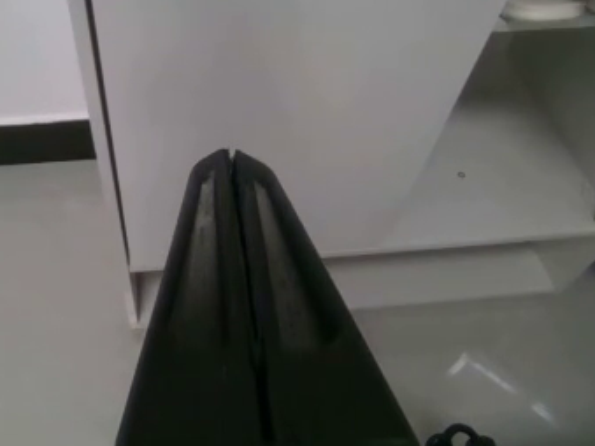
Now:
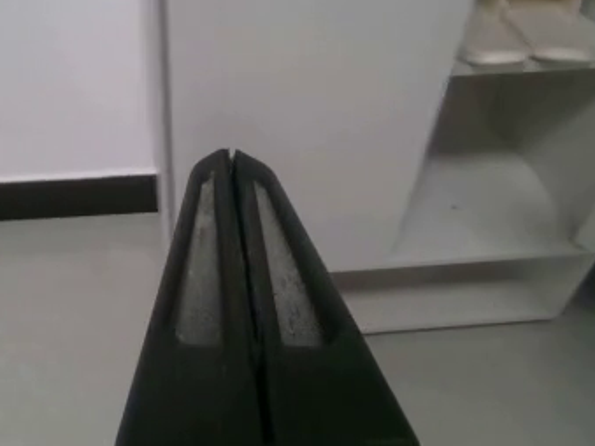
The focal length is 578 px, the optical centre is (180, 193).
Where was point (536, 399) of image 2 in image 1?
[531, 388]
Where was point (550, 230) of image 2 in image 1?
[571, 206]
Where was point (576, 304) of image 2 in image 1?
[587, 275]
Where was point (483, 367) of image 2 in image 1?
[477, 350]
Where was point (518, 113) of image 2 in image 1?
[550, 57]
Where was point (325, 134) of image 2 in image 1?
[309, 117]
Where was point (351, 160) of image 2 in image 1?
[341, 145]
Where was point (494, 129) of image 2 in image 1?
[517, 72]
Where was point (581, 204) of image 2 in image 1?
out of view
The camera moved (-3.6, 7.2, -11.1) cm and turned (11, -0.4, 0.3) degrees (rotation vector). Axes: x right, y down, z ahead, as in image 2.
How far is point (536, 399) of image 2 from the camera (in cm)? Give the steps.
Match in image 1: (531, 388)
Lens distortion: too large to triangulate
Estimated depth ≈ 63.9 cm
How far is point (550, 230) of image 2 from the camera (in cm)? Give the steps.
Match in image 1: (571, 206)
Lens distortion: too large to triangulate
Estimated depth ≈ 62.4 cm
